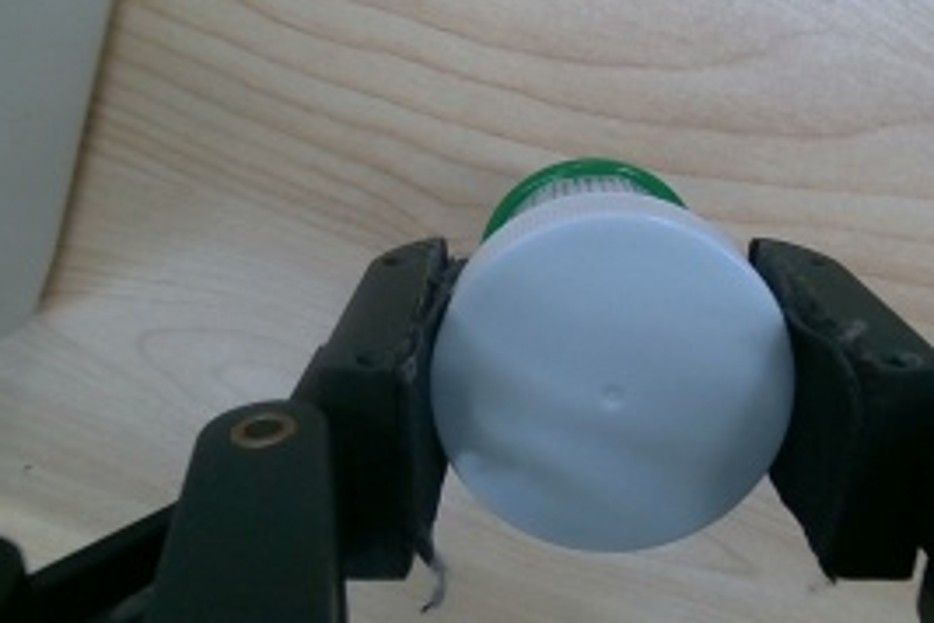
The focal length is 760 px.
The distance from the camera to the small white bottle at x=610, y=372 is 9 cm.
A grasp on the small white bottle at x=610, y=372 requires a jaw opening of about 4 cm.
